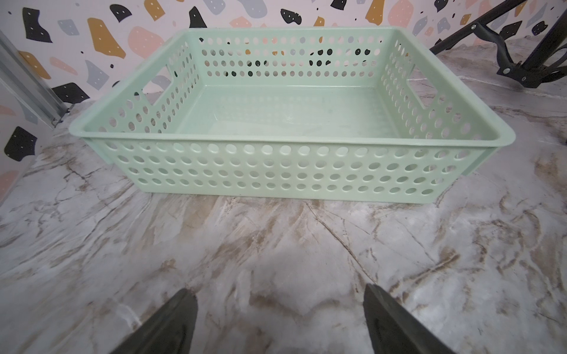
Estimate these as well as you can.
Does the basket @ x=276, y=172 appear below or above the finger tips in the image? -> Above.
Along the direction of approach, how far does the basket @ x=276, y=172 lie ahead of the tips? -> About 9.7 centimeters.
